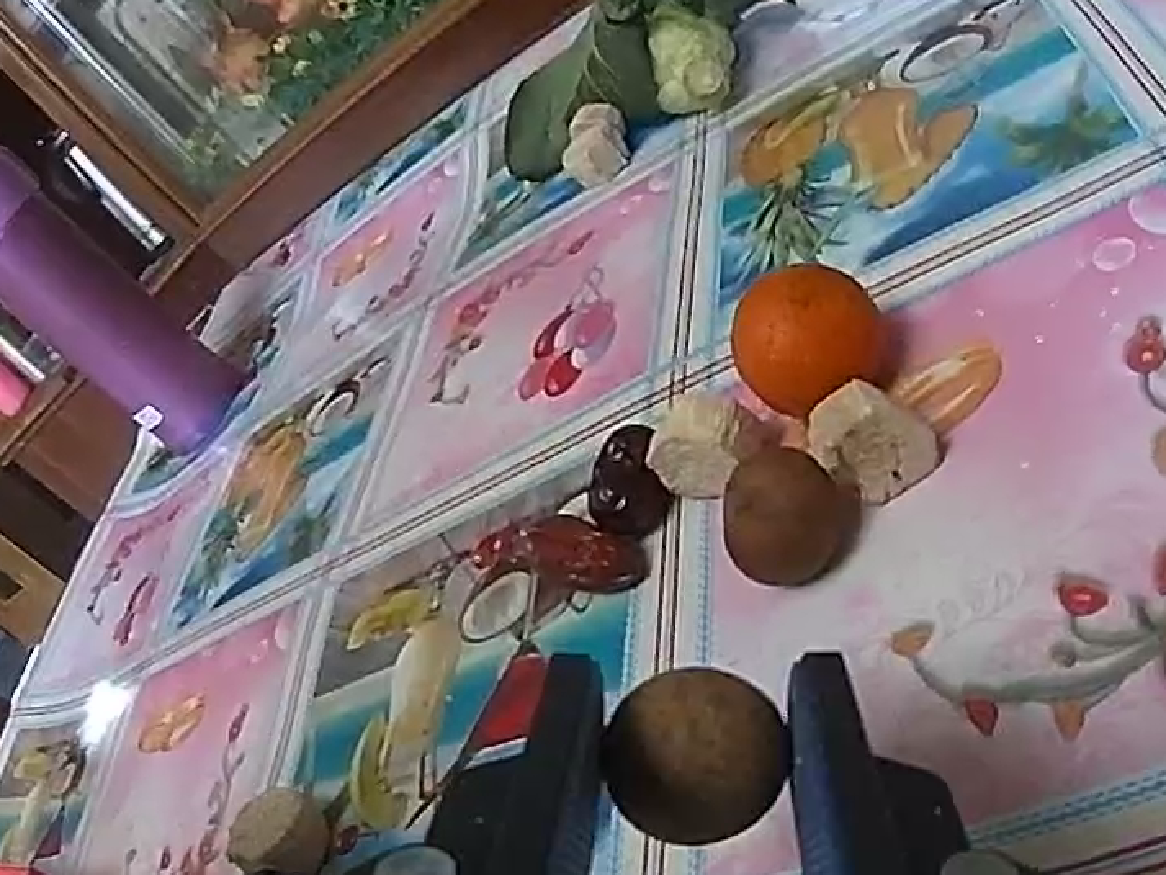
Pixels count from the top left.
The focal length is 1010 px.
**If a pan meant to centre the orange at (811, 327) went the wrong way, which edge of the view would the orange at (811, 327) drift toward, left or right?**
Right.

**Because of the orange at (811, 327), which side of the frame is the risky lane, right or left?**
Right.

